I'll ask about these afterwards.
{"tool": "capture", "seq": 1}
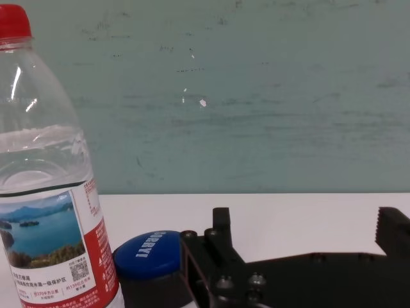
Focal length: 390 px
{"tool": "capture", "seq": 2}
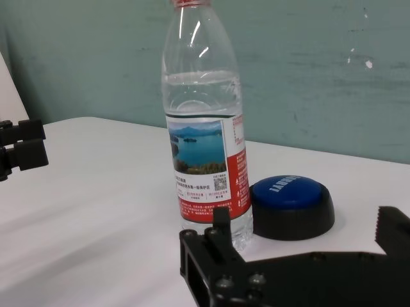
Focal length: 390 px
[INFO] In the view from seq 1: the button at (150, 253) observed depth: 31 centimetres
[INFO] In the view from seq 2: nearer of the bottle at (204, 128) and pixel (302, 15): the bottle at (204, 128)
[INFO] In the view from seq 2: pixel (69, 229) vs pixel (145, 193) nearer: pixel (69, 229)
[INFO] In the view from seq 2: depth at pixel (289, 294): 10 centimetres
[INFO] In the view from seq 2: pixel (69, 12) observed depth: 93 centimetres
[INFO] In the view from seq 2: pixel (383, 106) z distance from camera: 50 centimetres
